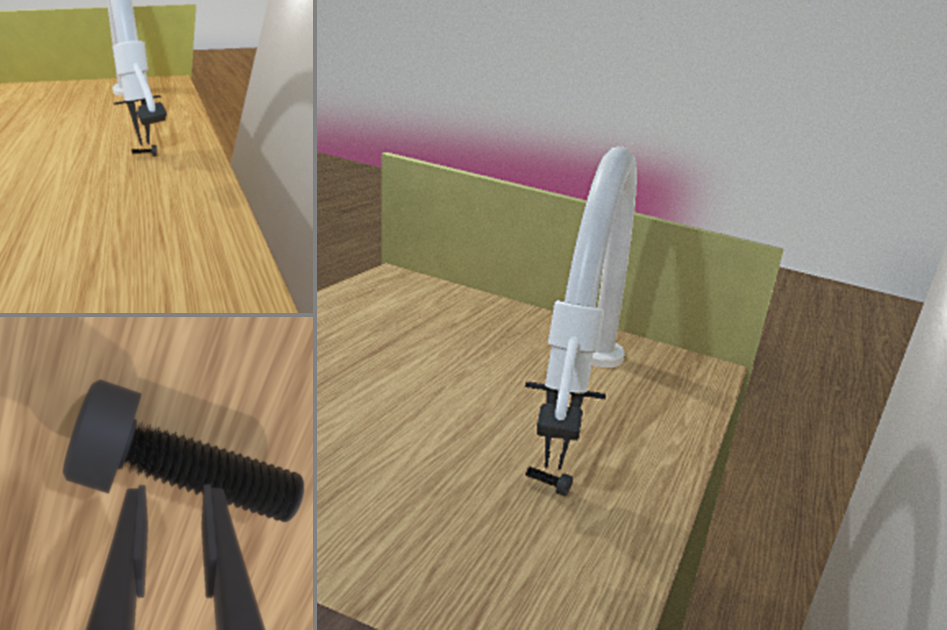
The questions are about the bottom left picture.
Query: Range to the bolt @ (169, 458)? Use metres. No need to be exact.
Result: That's 0.12 m.
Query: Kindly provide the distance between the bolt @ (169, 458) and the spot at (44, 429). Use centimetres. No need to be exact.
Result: Looks like 5 cm.
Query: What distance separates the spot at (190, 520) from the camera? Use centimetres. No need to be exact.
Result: Maybe 15 cm.
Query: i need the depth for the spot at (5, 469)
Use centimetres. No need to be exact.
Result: 15 cm, roughly.
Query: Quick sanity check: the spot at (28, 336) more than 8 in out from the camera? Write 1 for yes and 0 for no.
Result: 0
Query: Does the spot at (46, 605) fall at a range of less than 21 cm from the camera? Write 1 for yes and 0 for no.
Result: 1
